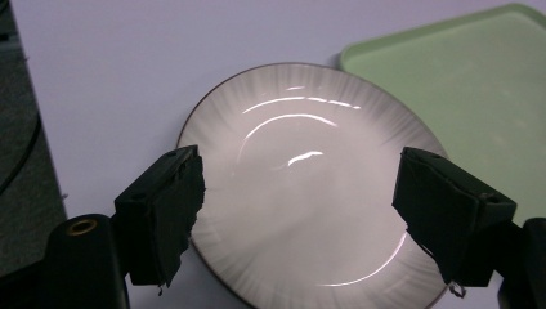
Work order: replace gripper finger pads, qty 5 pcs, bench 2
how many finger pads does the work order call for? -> 5 pcs
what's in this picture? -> A shiny pale plate with a dark rim sits on a white table between two black gripper jaws, with part of a light green tray to the right.
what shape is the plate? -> It's round.
What's the depth of the plate at (x=303, y=129) in this frame? Answer in a sentence. -> The image puts the plate at (x=303, y=129) at a depth of 21.8 cm.
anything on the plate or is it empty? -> The plate is empty.
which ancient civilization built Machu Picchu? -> The Inca
Need the farther of pixel (x=236, y=149) and pixel (x=21, y=157) from the camera. Answer in a sentence. -> Depth comparison of pixel (x=236, y=149) and pixel (x=21, y=157): the farther is pixel (x=21, y=157).
